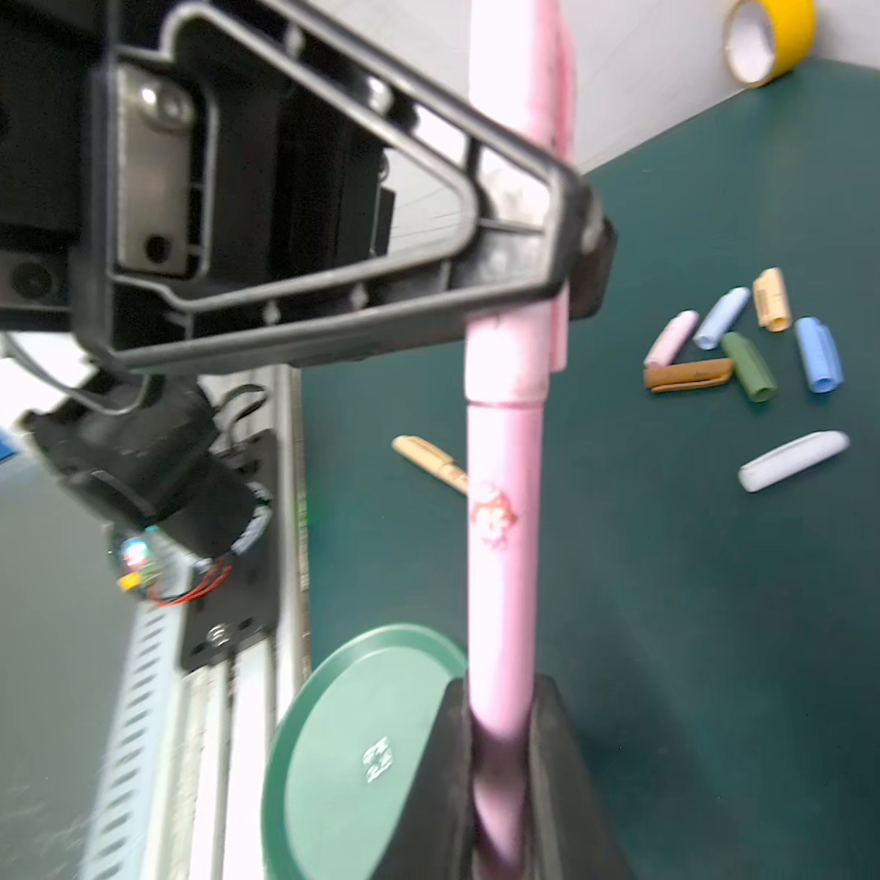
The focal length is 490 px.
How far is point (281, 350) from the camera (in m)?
0.080
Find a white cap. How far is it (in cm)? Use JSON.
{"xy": [793, 460], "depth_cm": 28.1}
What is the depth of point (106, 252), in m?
0.080
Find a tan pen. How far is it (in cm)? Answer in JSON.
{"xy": [430, 460], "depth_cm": 36.9}
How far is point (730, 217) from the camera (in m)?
0.459
